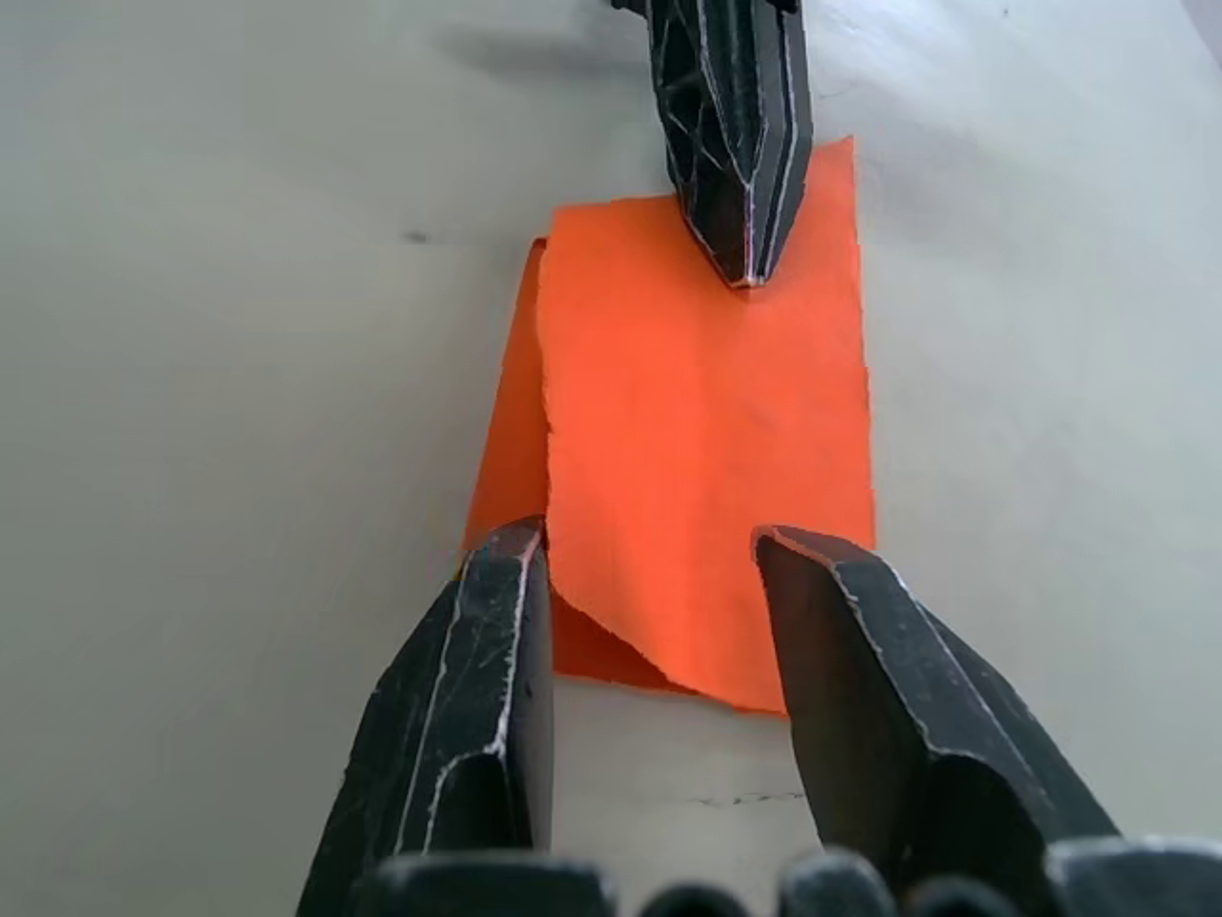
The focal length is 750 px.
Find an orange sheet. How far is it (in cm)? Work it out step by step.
Pixel: (701, 415)
Endpoints: (489, 440), (867, 424)
Size in pixels = √((867 - 489)² + (440 - 424)²) = 378 px
Actual size ≈ 7.3 cm
Distance from the camera = focal length × actual size / size in pixels = 750 × 7.3 / 378 = 14.5 cm
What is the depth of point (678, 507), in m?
0.125
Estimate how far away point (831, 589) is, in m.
0.077
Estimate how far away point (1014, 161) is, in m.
0.245
